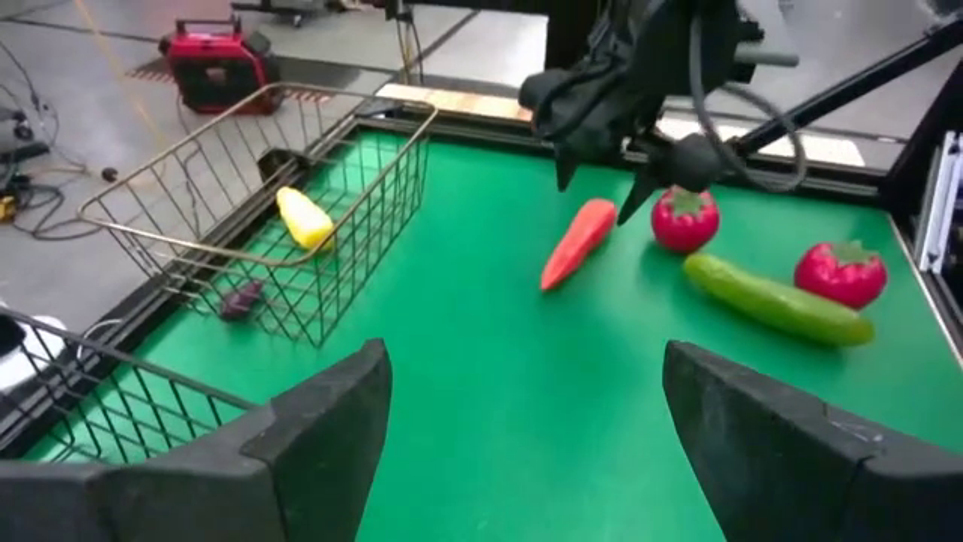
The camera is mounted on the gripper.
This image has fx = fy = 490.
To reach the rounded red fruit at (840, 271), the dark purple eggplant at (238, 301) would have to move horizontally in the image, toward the right.
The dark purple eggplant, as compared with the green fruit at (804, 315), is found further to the left in the image.
